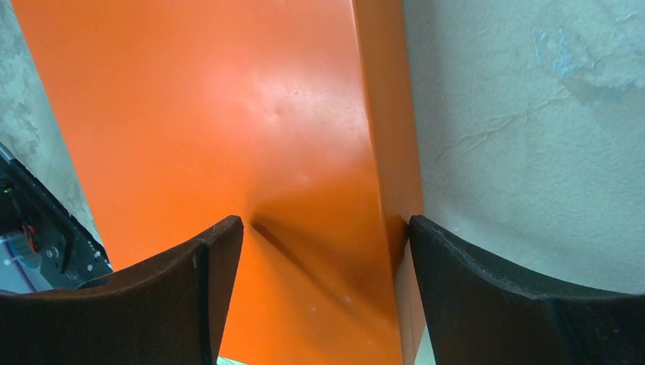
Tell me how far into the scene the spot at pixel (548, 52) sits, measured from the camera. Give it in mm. about 140 millimetres
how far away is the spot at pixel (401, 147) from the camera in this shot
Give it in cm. about 15.3 centimetres
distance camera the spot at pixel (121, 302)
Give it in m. about 0.063 metres
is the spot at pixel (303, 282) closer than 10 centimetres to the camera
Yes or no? no
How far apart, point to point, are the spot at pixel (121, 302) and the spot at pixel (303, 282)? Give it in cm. about 10.4 centimetres
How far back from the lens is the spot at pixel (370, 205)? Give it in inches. about 5.3 inches
